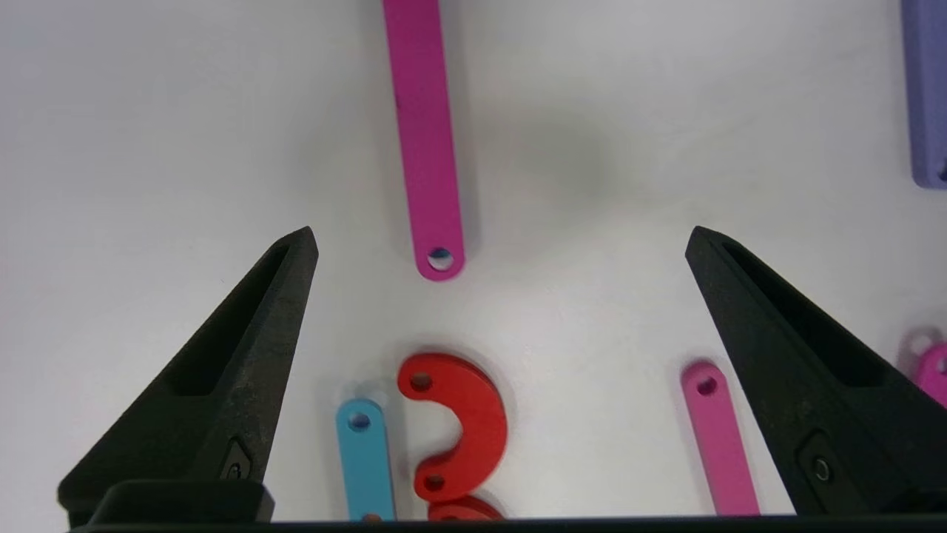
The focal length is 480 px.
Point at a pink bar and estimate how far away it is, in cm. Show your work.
Pixel: (445, 226)
Edges: (400, 141), (451, 135)
Span in pixels = √((451 − 400)² + (141 − 135)²) = 51 px
Physical span ≈ 1.9 cm
Depth = focal length × physical span ÷ span in pixels = 480 × 1.9 ÷ 51 = 17.9 cm
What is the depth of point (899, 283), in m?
0.208
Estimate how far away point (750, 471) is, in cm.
22.7
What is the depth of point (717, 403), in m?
0.211
